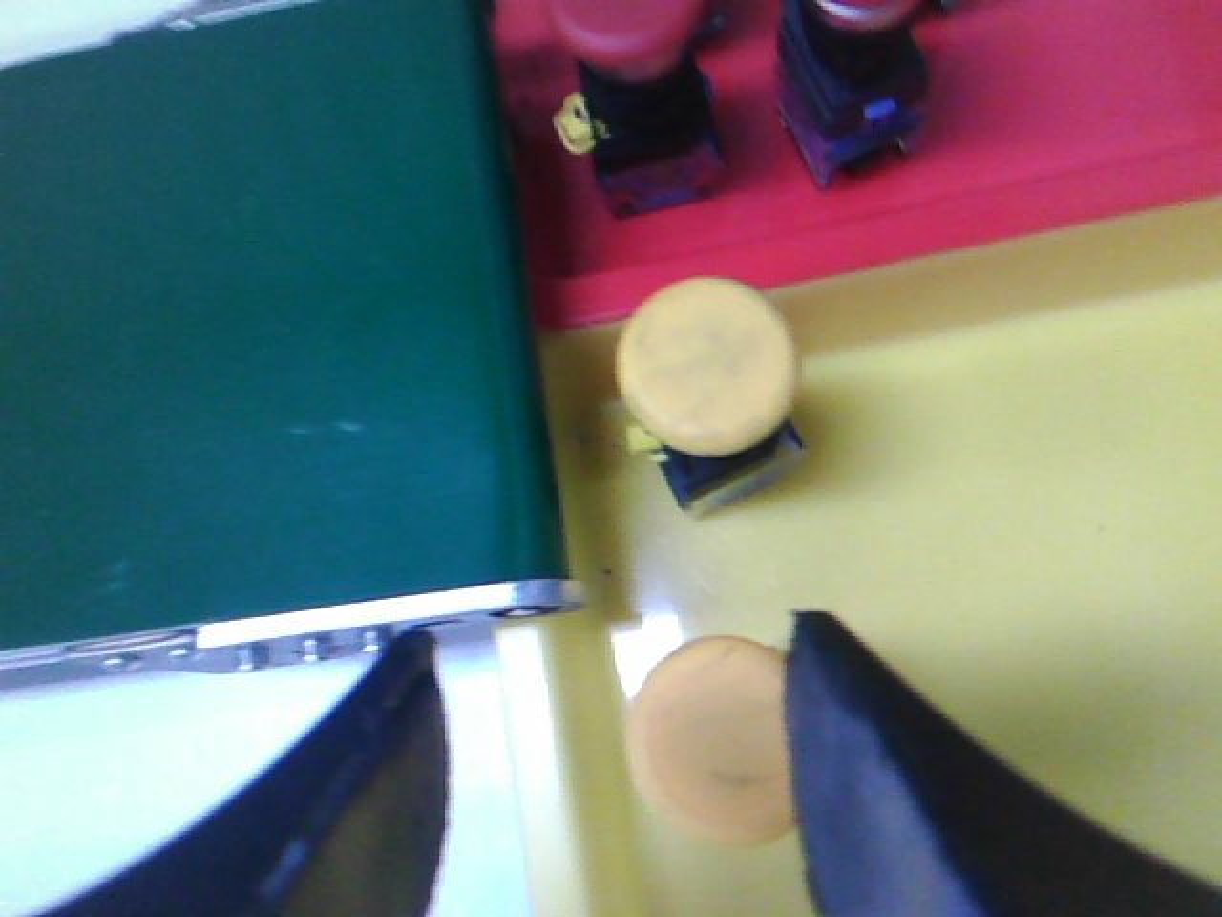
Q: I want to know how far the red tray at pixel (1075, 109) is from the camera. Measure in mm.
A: 277
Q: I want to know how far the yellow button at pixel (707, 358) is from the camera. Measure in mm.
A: 194
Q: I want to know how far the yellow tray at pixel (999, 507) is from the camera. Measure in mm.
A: 253
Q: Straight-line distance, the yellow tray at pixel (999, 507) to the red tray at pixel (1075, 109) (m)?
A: 0.121
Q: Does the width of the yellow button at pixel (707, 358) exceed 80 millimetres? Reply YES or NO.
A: NO
